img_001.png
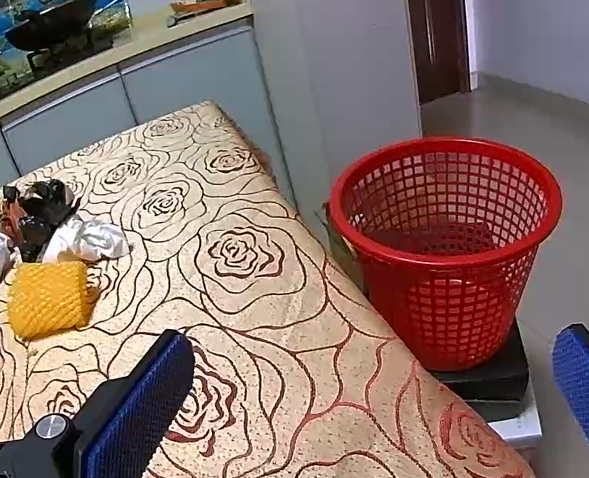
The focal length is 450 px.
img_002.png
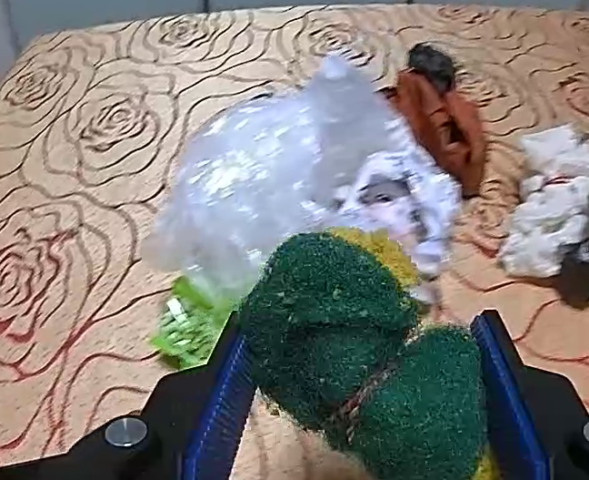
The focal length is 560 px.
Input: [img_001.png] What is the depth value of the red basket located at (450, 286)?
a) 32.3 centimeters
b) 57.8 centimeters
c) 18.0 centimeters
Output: a)
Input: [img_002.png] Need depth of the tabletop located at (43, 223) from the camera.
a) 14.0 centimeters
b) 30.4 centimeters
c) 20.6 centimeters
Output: b)
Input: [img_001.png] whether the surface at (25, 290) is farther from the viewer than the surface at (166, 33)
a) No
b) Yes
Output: a)
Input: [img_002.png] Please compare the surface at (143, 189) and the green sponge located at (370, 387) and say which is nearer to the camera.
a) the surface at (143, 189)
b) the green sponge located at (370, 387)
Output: b)
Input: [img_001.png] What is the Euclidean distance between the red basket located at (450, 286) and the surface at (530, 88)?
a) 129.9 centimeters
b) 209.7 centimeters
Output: b)
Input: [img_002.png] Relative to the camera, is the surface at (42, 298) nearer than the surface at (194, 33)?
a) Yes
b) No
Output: a)
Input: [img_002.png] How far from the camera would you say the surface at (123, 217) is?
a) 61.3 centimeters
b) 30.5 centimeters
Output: b)
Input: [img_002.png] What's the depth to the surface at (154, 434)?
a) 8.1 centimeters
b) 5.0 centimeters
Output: a)
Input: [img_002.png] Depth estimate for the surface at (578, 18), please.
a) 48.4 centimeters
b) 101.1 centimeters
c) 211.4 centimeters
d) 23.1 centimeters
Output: a)
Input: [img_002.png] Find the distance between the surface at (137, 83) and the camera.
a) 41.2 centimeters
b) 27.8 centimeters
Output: a)
